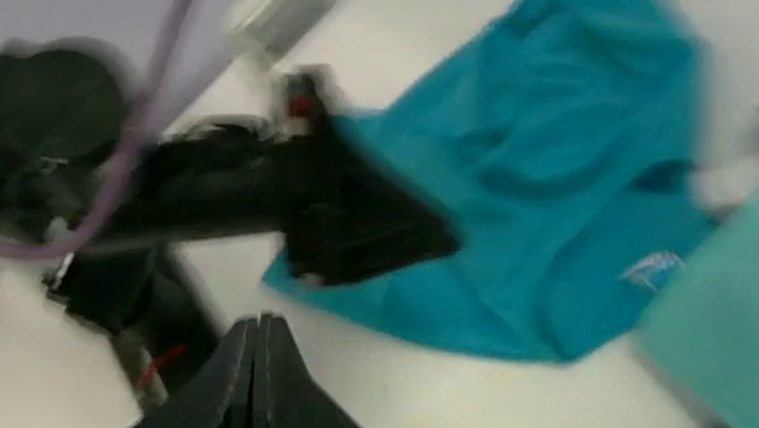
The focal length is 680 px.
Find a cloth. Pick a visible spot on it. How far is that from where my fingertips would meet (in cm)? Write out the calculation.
Where the fingertips would meet: at (261, 330), depth ≈ 14.9 cm
Cloth: at (546, 133), depth ≈ 45.0 cm
Ahead = object depth − fingertip depth = 45.0 − 14.9 = 30.1 cm
Right of the fingertips ≈ 17.9 cm
Down from the fingertips ≈ -9.2 cm
Total distance = √(ahead² + right² + down²) = √(30.1² + 17.9² + (-9.2)²) = 36.2 cm
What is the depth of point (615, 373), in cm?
40.7
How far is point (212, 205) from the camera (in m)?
0.307
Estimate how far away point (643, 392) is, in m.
0.394
